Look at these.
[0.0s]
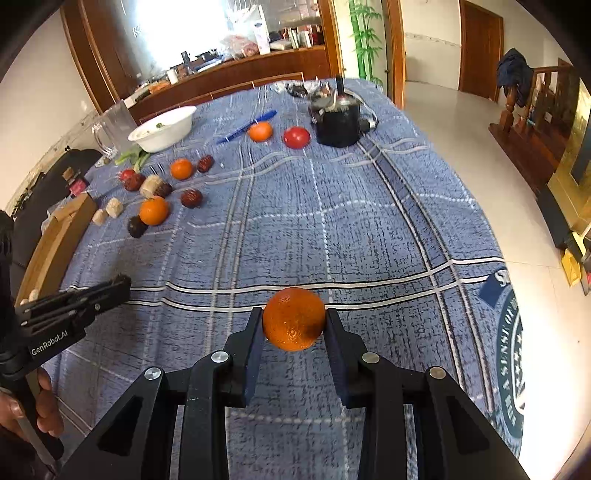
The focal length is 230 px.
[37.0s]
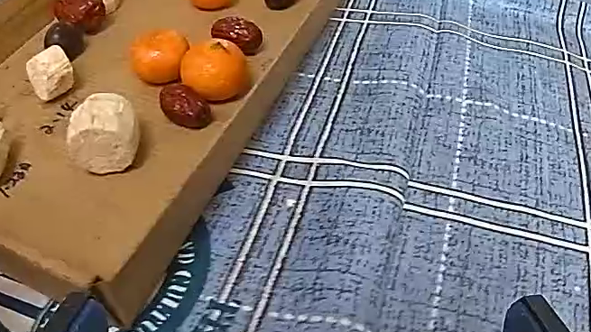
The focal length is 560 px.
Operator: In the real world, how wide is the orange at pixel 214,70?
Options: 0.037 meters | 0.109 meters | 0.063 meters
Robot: 0.037 meters
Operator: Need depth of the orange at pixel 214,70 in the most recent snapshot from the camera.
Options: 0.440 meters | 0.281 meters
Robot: 0.281 meters
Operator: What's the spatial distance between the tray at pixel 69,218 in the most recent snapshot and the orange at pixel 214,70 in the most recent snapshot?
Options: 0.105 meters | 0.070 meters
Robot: 0.105 meters
